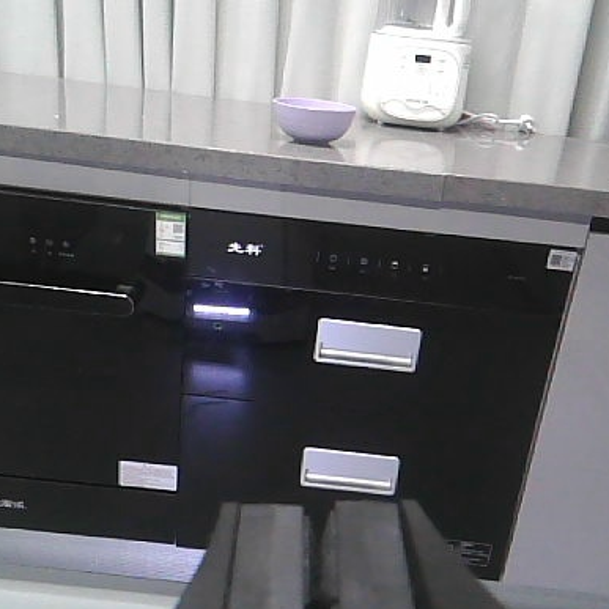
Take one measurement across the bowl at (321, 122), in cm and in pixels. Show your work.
Physical size ≈ 12.0 cm
Edge pixels: (274, 118), (351, 125)
Apparent size = √((351 - 274)² + (125 - 118)²) = 77 px
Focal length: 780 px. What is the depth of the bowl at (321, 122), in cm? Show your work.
Distance from the camera = focal length × physical size / apparent size = 780 × 12.0 / 77 = 121.6 cm
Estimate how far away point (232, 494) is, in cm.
133.5
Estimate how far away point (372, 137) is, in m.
1.366
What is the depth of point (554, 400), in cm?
125.3
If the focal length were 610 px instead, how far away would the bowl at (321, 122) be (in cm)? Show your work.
Distance from the camera = focal length × physical size / apparent size = 610 × 12.0 / 77 = 95.1 cm
